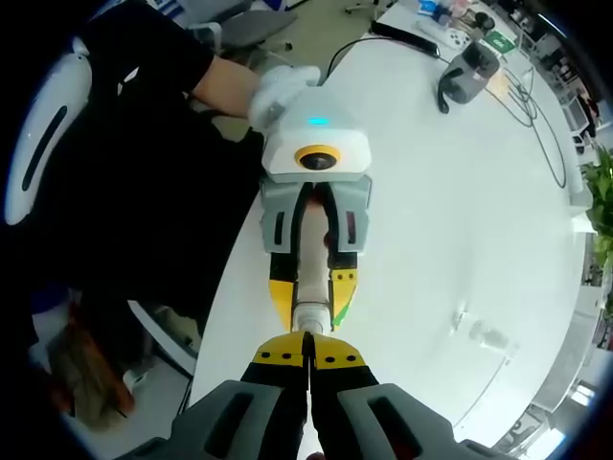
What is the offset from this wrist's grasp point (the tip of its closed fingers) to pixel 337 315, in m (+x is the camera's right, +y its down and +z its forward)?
(0.007, 0.008, 0.027)

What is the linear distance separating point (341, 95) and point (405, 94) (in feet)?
0.372

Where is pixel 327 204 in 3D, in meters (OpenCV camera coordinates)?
(0.010, -0.027, 0.172)

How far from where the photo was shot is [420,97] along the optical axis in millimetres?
253

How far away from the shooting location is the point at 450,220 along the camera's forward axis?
0.804 feet

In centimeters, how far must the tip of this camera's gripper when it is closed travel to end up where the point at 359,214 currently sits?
8.6

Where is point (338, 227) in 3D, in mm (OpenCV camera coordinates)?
(18, -7, 162)

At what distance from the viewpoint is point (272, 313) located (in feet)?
0.783

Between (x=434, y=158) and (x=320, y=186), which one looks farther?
(x=434, y=158)

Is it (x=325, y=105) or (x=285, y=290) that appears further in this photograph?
(x=285, y=290)

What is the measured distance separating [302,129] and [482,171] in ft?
1.101

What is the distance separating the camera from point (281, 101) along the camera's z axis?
0.104 metres

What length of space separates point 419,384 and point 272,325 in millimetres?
259

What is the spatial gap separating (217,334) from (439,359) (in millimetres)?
340

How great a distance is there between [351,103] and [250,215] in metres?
0.215

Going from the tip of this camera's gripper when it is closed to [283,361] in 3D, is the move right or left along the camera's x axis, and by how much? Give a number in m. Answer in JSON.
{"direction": "left", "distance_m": 0.025}

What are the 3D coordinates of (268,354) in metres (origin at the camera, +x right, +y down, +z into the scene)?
(-0.021, 0.053, 0.080)

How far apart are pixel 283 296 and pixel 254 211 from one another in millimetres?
127

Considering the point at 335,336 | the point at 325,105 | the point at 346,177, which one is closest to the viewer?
the point at 325,105

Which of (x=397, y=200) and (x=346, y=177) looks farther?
(x=397, y=200)

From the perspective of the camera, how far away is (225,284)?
0.241m

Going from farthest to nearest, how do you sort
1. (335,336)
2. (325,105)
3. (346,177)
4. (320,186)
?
(335,336), (320,186), (346,177), (325,105)

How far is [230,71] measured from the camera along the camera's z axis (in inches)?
8.71

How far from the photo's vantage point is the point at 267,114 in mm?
110

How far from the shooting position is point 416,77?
255 millimetres

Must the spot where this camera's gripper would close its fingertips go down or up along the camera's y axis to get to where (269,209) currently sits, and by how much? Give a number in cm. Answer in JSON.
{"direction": "up", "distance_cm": 7.8}

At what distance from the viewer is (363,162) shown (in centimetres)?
13.0
